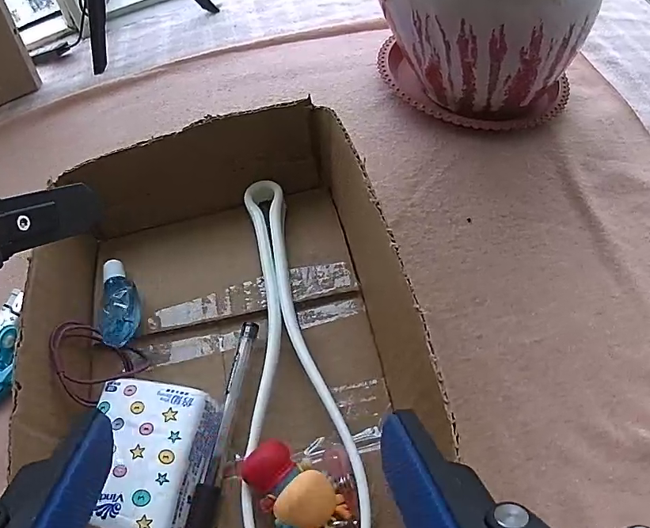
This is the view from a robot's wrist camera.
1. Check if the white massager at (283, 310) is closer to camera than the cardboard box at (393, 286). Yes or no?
No.
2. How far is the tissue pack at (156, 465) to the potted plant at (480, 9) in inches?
10.9
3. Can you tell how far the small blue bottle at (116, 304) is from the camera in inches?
9.8
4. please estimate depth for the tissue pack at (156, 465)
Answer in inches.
7.1
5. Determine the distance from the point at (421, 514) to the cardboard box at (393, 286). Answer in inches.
4.9
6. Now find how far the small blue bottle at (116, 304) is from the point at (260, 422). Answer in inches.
4.2
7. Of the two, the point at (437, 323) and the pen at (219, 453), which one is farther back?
point at (437, 323)
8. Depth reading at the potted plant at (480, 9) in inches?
9.2
